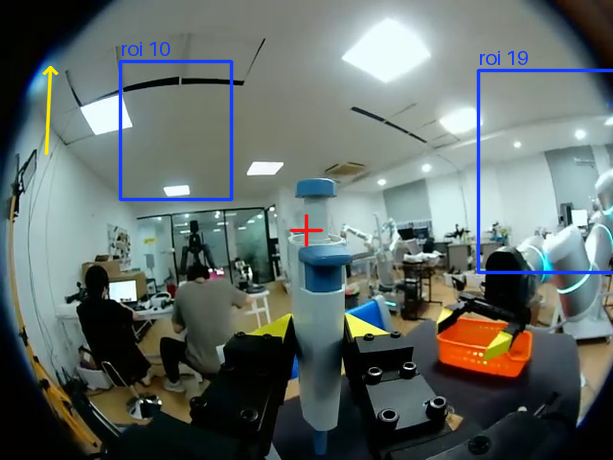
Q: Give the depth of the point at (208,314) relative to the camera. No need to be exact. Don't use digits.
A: One hundred eleven centimetres
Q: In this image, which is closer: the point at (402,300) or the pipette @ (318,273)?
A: The pipette @ (318,273)
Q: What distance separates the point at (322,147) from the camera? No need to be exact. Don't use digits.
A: Three hundred five centimetres
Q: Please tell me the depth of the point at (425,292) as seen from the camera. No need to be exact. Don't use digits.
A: Two hundred ninety-seven centimetres
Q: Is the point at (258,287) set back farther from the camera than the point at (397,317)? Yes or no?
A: No
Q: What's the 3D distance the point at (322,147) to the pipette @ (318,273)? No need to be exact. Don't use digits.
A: Three hundred thirty-four centimetres
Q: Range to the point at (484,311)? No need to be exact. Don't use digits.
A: Twenty-two centimetres
